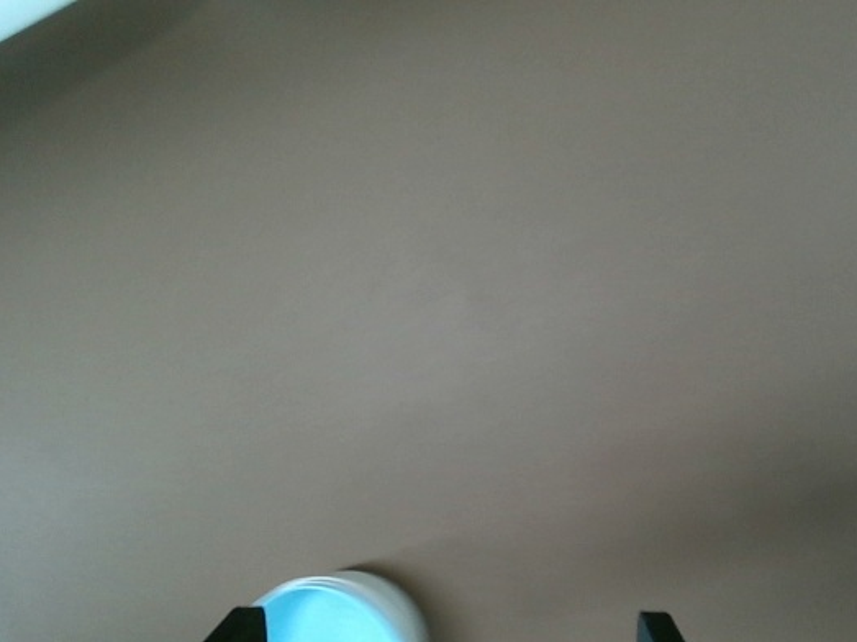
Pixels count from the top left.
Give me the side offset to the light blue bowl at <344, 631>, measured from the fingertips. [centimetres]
8.9 cm left, more or less.
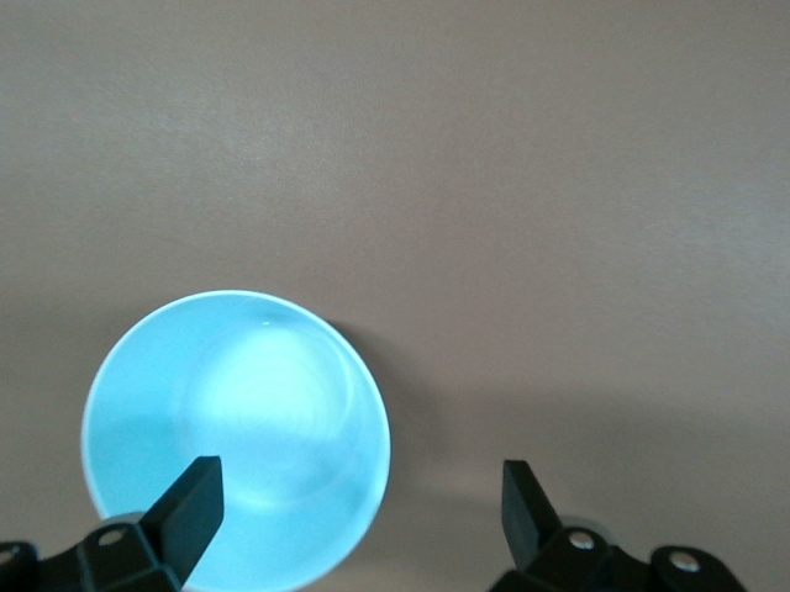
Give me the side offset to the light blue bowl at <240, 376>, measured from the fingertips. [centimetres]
6.2 cm left, more or less.
